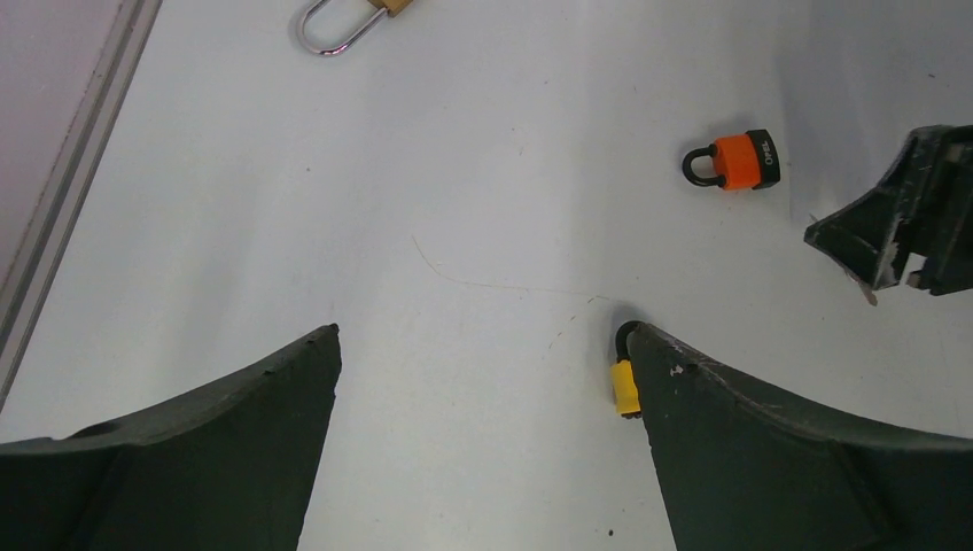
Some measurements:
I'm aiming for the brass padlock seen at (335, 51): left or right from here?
Left.
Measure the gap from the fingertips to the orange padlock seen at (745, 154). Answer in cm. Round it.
Around 33 cm.
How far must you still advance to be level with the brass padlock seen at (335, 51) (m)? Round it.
Around 0.30 m.
